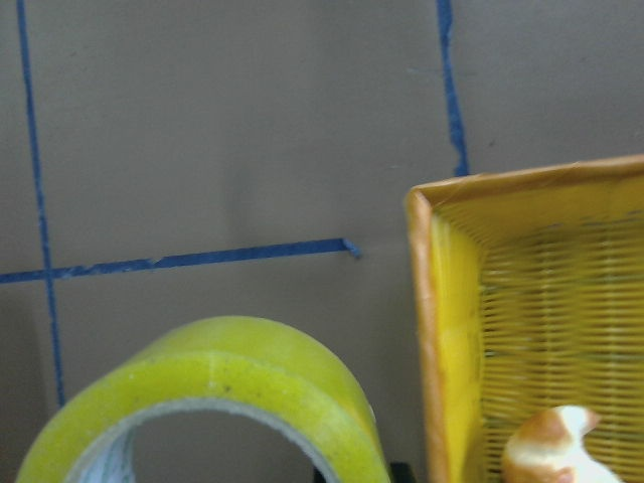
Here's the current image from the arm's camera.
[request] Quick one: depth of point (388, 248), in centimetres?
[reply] 34 cm
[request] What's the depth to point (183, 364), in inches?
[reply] 4 in
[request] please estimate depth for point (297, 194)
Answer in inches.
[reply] 14 in
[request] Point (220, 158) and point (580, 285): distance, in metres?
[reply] 0.28 m
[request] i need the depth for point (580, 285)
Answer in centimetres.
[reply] 29 cm
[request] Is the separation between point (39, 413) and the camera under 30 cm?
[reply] no
